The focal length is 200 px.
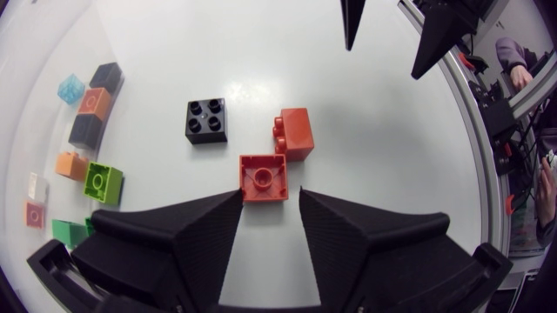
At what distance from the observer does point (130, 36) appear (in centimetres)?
21.4

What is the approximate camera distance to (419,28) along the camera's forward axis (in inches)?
10.76

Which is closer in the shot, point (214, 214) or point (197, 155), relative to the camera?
point (214, 214)

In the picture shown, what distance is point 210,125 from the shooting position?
0.464 ft

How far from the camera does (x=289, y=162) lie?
0.16 m

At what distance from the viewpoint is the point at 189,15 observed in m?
0.23

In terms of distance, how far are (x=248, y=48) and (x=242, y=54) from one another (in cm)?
1.2

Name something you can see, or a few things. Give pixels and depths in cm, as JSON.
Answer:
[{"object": "red brick", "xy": [264, 177], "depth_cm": 13.4}]

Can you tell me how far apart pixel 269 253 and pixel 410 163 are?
0.531 feet

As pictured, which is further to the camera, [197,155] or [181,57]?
[181,57]

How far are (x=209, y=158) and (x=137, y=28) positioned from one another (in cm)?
26.1

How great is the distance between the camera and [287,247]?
0.13 meters

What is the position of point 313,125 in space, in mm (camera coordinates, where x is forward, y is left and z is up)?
(173, -39, 14)

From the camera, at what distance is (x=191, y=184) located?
0.477ft

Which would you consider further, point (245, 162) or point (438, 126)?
point (438, 126)

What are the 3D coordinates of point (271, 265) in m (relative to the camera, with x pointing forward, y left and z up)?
(0.127, -0.001, -0.092)

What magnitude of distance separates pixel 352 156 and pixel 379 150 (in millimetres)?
32

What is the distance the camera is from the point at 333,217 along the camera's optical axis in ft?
0.21
